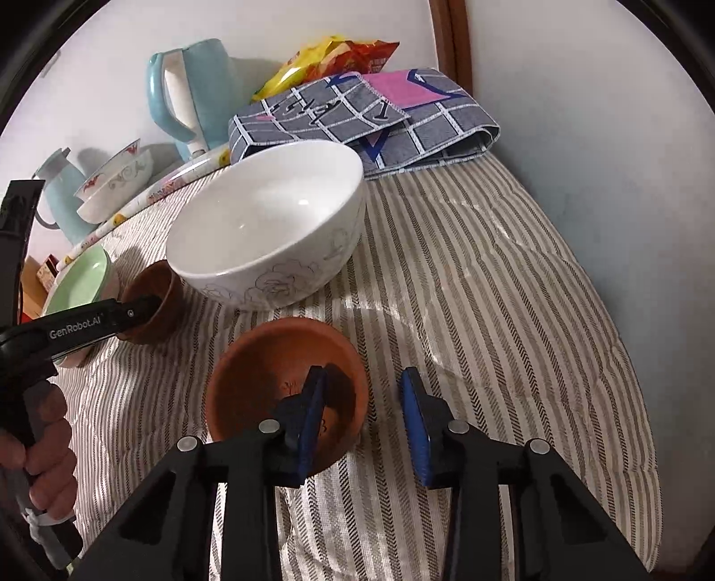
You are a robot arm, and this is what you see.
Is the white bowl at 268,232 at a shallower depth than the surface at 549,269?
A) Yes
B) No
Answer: B
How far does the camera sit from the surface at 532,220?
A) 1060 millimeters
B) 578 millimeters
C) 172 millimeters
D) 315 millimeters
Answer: C
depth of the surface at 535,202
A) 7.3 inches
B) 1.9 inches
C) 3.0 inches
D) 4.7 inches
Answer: A
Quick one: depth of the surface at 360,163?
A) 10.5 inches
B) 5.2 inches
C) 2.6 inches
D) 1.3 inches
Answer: B
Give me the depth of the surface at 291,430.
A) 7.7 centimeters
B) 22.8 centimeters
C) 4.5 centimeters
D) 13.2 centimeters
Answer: A
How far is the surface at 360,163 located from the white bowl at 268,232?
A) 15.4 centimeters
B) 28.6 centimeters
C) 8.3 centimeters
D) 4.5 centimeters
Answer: C
